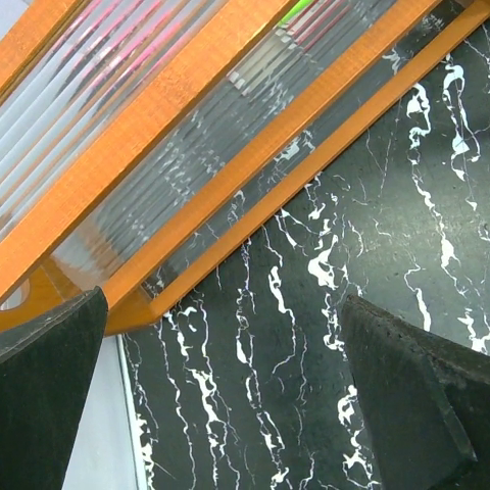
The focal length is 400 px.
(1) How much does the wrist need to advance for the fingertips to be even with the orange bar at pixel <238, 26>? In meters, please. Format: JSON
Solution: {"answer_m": 0.099}
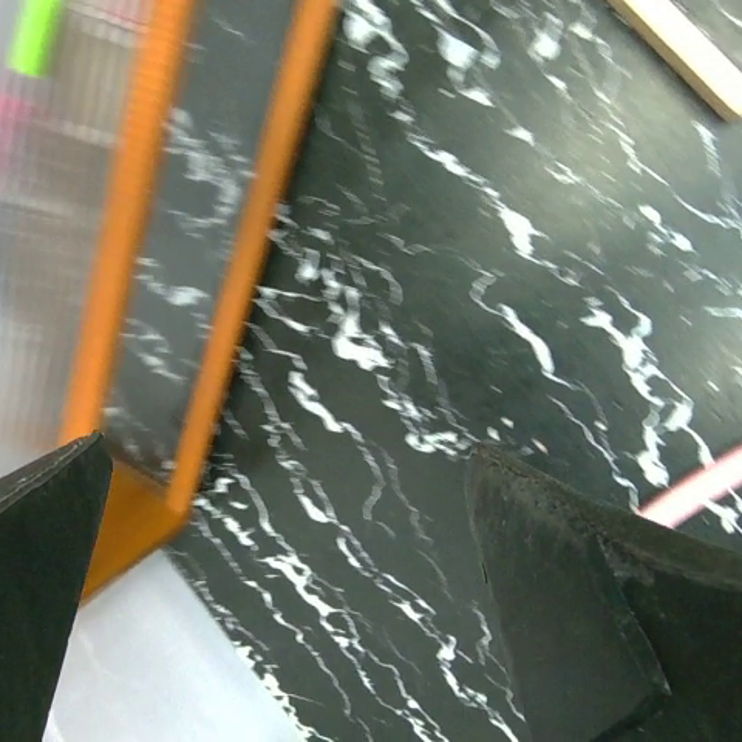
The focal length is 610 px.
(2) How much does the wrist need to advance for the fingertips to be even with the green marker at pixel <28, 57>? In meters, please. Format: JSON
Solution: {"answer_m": 0.213}
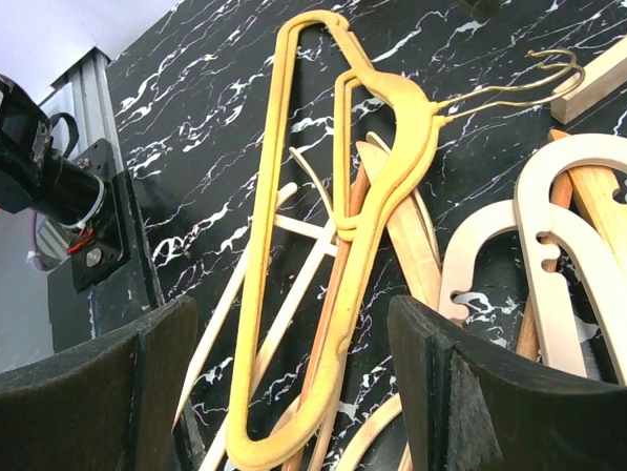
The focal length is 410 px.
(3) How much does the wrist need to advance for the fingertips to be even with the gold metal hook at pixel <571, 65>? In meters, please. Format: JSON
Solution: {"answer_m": 0.187}
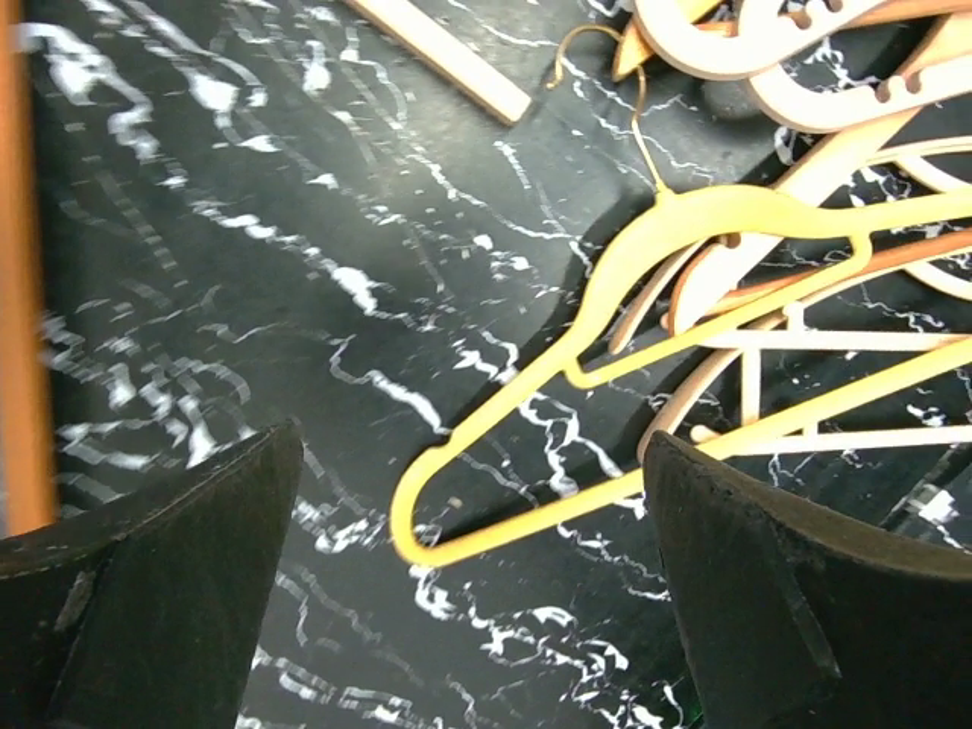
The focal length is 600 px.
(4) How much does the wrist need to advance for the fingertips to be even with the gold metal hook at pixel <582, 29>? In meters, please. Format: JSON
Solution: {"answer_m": 0.220}
